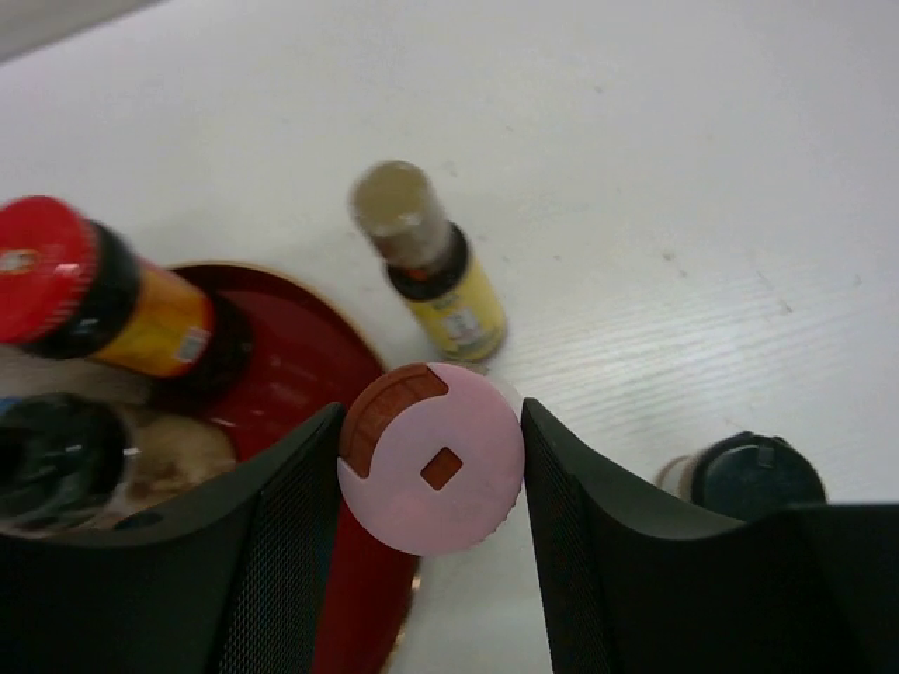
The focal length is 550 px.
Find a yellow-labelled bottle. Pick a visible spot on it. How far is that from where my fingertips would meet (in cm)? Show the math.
Where the fingertips would meet: pixel (433, 413), depth ≈ 14.9 cm
Yellow-labelled bottle: pixel (429, 267), depth ≈ 20.7 cm
Ahead = object depth - fingertip depth = 20.7 - 14.9 = 5.8 cm
Right of the fingertips ≈ -0.4 cm
Down from the fingertips ≈ -4.7 cm
Total distance = sqrt(ahead^2 + right^2 + down^2) = sqrt(5.8^2 + (-0.4)^2 + (-4.7)^2) = 7.5 cm
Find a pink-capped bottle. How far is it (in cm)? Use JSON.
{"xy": [433, 457], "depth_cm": 13.7}
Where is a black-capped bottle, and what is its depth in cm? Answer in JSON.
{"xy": [745, 478], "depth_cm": 17.9}
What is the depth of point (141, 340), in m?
0.263
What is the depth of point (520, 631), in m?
0.274
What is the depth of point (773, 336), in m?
0.286
